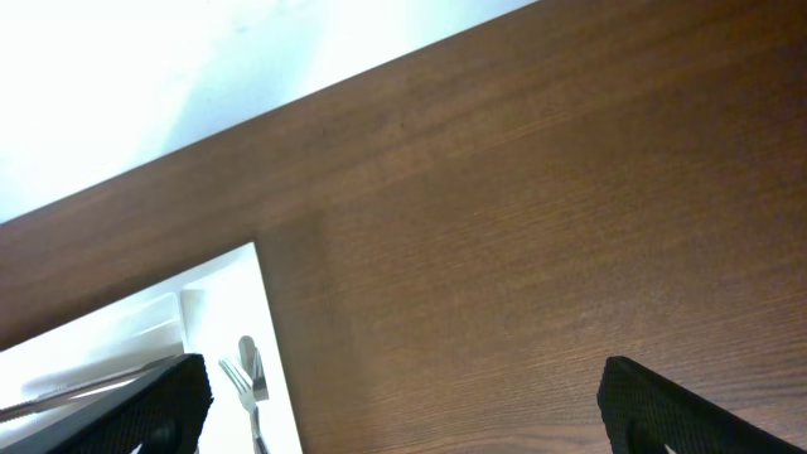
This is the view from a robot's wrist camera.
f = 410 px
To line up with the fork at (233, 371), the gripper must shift left.
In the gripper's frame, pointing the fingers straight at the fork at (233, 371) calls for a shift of 17 cm to the left and 23 cm down.
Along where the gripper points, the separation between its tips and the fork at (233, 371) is 24 cm.
